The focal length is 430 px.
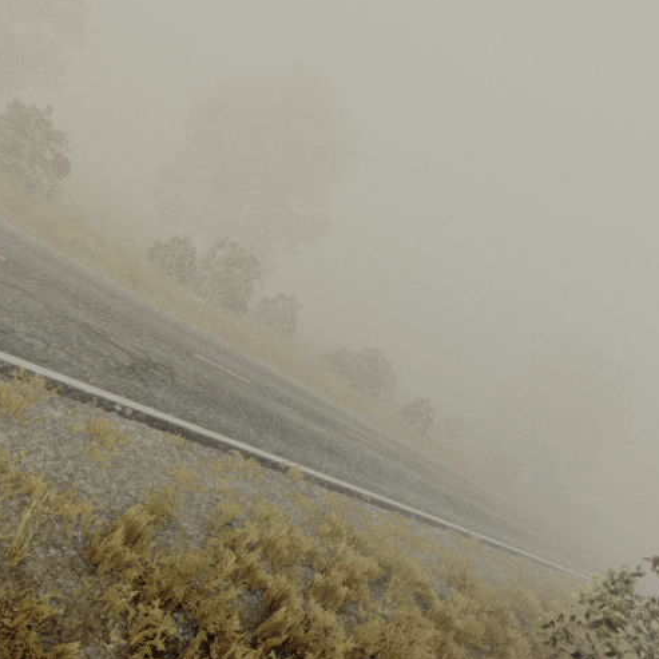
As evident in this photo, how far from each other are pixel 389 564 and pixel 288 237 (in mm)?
32960

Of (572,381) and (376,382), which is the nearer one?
(376,382)

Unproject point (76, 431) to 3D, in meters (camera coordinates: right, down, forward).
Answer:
(-3.01, 1.22, 5.11)

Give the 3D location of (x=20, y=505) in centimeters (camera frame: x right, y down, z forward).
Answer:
(-268, 154, 370)

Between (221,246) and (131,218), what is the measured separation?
14.7m

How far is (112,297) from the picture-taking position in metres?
10.5

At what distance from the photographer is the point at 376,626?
501 centimetres

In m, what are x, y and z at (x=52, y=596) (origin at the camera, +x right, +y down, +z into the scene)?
(-2.07, 2.01, 3.16)

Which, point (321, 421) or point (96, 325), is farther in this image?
point (321, 421)

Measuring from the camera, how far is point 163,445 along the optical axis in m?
6.15

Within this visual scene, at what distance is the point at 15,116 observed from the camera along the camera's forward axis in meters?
15.3

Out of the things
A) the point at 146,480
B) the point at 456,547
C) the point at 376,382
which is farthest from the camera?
the point at 376,382

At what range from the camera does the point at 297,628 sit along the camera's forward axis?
14.1 feet

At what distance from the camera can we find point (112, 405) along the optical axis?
238 inches

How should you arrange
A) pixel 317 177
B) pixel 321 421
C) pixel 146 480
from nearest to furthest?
pixel 146 480, pixel 321 421, pixel 317 177

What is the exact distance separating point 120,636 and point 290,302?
25.4 m

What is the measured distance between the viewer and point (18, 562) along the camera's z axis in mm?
3150

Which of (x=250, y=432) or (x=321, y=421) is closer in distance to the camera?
(x=250, y=432)
